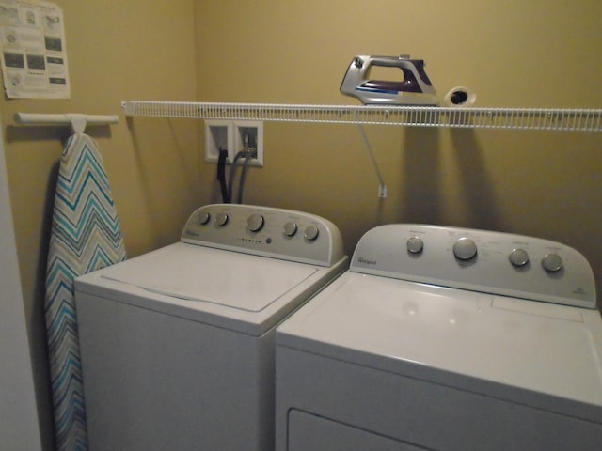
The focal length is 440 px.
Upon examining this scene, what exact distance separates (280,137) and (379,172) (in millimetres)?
412

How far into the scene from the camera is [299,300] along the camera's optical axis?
3.82 feet

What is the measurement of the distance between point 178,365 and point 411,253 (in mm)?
718

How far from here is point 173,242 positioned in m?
1.79

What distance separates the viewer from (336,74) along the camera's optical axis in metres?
1.54

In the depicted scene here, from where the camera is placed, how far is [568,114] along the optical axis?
1.06 meters

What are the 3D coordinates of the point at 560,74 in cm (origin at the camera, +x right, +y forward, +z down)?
(75, 127, -44)

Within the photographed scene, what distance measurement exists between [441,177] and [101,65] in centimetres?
116

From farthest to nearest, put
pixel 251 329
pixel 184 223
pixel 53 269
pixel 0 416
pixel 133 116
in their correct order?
1. pixel 184 223
2. pixel 133 116
3. pixel 53 269
4. pixel 251 329
5. pixel 0 416

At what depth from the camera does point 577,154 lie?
4.25 ft

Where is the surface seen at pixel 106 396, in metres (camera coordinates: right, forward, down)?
(-0.56, 1.27, 0.49)

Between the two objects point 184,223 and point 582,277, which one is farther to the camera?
point 184,223

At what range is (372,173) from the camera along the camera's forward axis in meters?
1.56

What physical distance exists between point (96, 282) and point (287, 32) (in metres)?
1.07

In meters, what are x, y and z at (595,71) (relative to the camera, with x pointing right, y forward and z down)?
(0.83, 1.23, -0.43)

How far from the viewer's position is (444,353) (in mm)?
872

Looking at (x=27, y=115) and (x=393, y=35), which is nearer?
(x=27, y=115)

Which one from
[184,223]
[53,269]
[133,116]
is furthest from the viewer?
[184,223]

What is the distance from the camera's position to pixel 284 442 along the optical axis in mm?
1002

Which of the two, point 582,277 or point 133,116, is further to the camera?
point 133,116

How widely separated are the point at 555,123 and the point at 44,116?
1393mm

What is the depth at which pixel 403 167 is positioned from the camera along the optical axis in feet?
4.96

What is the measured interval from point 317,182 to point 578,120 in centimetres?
85
